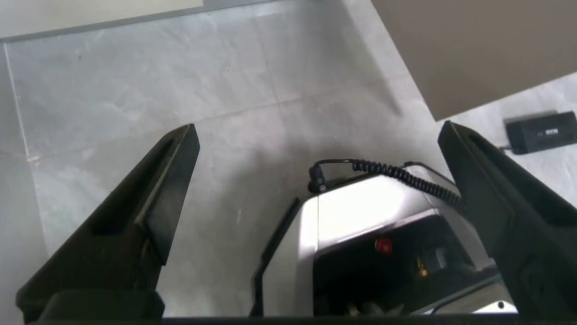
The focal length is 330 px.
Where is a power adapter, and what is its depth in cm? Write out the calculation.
Location: (542, 130)
Endpoints: (541, 115), (547, 148)
Span in pixels = sqrt((547 - 541)**2 + (148 - 115)**2) = 34 px
True span ~ 8.9 cm
Distance from the camera = focal length * true span / span in pixels = 330 * 8.9 / 34 = 86.4 cm
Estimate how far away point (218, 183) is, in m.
0.74
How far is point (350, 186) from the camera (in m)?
0.55
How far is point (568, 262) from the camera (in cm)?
7.7
